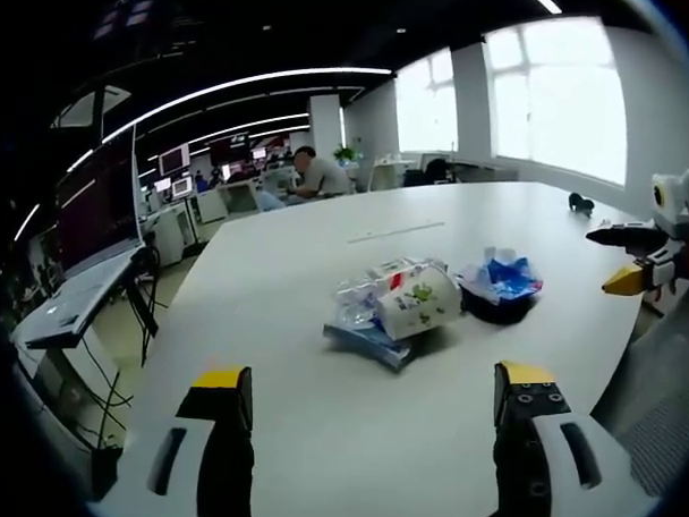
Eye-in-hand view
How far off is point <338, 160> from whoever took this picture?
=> around 3.66 m
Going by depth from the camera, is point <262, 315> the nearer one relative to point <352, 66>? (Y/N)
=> Y
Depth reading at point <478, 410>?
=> around 0.17 m
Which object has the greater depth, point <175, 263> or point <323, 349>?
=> point <175, 263>
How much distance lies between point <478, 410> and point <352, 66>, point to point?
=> around 4.90 m
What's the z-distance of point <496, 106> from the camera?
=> around 2.05 m
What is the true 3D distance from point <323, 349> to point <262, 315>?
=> around 0.13 m
